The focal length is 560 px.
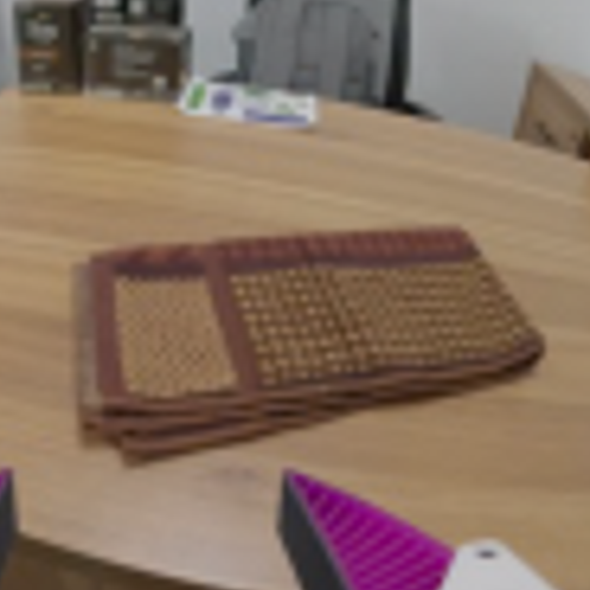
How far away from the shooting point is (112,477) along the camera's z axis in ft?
1.019

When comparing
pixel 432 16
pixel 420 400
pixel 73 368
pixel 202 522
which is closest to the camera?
pixel 202 522

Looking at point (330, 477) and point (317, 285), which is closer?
point (330, 477)

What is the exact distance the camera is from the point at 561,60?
1785 millimetres

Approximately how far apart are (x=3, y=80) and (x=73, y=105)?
151.3 cm

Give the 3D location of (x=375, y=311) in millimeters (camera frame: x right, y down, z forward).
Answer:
(64, 13, 442)

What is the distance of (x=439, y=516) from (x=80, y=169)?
0.495 m

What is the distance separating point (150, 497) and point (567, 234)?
580 millimetres

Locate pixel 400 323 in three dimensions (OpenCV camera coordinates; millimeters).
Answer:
(84, 23, 436)

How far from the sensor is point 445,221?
609 millimetres

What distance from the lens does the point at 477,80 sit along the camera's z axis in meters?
1.854

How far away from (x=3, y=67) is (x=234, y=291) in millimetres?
1944

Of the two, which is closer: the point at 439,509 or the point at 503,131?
the point at 439,509

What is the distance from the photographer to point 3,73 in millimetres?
1834

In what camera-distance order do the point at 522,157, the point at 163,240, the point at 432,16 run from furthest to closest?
the point at 432,16, the point at 522,157, the point at 163,240

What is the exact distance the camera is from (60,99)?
0.723 meters

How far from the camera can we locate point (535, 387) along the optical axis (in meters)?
0.433

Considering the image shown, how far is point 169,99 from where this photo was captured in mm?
740

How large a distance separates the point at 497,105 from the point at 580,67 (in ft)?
1.320

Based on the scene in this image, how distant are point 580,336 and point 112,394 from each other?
42.8 cm

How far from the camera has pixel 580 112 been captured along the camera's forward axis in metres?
1.172

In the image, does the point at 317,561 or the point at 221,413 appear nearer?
the point at 317,561

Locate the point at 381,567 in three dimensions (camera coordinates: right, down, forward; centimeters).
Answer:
(2.2, 5.9, 11.2)
